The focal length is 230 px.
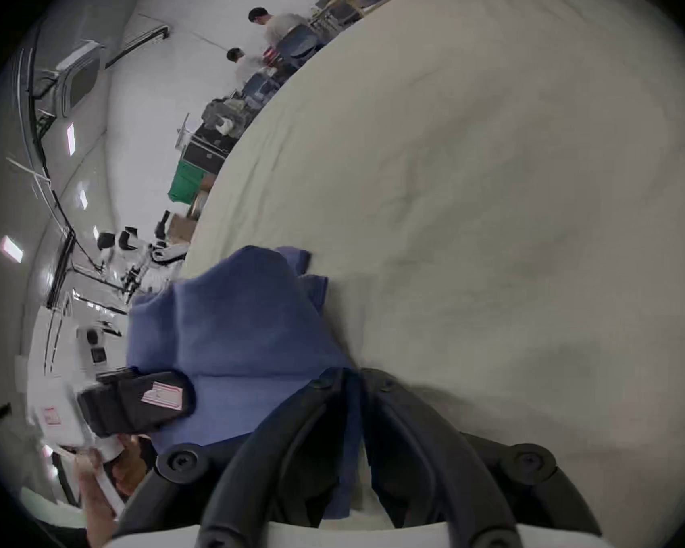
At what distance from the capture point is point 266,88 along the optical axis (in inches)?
93.16

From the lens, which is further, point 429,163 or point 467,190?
point 429,163

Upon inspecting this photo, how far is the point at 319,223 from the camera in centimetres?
16.7

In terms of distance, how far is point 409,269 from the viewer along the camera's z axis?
103 mm

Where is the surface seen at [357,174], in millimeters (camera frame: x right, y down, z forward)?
(10, -71, 153)

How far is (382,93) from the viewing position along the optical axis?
170 millimetres

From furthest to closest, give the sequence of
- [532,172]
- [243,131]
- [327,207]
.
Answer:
[243,131] > [327,207] > [532,172]

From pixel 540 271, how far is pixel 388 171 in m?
0.10

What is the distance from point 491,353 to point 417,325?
34mm

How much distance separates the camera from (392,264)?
0.11m

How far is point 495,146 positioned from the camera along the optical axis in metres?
0.08

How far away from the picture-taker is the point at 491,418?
58mm

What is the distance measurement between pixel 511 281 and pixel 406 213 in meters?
0.06

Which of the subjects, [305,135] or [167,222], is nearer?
[305,135]

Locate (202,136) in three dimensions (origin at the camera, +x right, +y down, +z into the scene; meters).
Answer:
(-3.147, -3.017, 3.888)

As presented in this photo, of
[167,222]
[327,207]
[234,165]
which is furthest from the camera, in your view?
[167,222]

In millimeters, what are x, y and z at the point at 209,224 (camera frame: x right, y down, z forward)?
(-435, -161, 663)

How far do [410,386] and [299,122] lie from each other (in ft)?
1.24

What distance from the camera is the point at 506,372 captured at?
60mm

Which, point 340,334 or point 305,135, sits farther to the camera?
point 305,135

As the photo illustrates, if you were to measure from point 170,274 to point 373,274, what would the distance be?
3739mm

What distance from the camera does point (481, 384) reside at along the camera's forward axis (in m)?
0.07

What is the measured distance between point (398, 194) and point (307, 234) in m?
0.08
